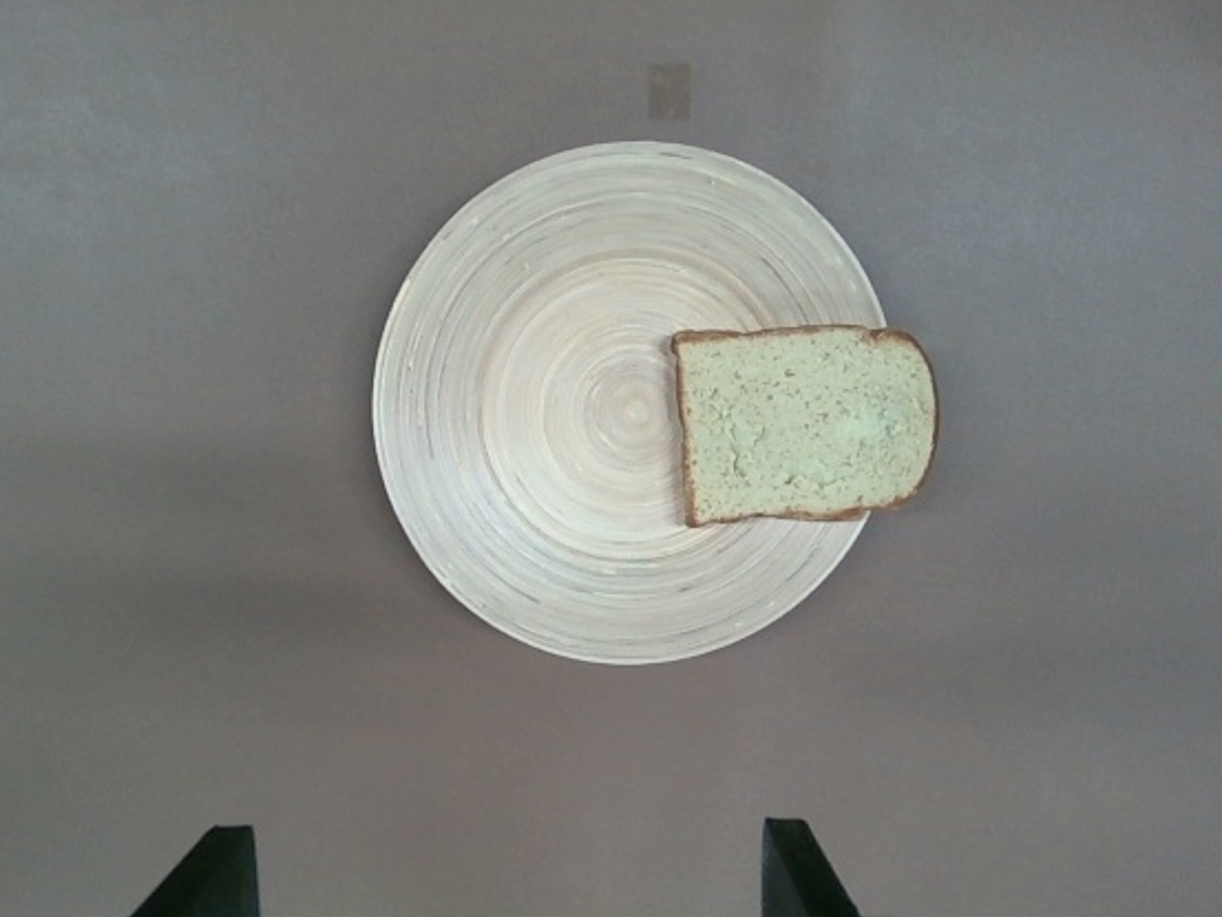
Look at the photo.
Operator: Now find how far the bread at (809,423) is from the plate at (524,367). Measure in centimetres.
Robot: 17.0
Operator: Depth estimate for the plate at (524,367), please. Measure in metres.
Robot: 0.516
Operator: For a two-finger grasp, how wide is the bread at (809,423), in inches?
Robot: 5.5
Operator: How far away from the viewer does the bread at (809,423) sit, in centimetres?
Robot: 48.5
